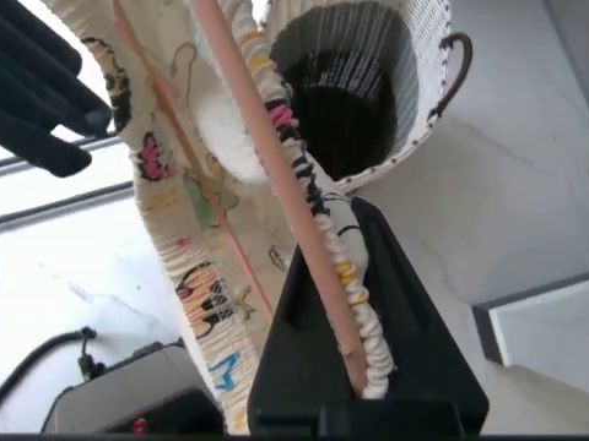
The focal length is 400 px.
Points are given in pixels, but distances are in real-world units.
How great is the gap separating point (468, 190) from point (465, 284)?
0.270m

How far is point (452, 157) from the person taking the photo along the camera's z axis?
113.2cm

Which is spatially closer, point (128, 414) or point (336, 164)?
point (128, 414)

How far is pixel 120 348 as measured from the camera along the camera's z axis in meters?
1.031

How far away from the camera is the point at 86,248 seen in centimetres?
105.4

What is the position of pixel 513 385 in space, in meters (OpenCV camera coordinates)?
(0.607, 0.456, 1.068)

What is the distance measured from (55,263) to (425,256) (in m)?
0.988

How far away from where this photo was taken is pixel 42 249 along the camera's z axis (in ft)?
3.435

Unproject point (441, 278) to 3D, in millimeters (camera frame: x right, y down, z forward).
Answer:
(415, 164, 1105)

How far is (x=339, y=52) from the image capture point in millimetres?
966

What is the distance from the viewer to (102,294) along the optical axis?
3.427 ft

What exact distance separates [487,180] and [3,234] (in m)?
1.324

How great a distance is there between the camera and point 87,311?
1.037 m

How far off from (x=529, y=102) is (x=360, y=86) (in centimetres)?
53.0

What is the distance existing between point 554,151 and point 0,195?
1.543 m

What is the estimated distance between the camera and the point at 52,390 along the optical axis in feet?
3.309

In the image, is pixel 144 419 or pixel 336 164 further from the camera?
pixel 336 164

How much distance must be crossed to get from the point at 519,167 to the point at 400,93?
0.491 meters

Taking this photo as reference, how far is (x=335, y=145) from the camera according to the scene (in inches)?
43.00

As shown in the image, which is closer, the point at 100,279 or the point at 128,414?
the point at 128,414

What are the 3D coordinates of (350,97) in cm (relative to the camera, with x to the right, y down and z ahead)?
(15.8, -34.4, 110.5)
